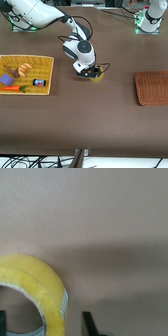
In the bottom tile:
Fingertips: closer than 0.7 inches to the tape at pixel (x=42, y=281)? No
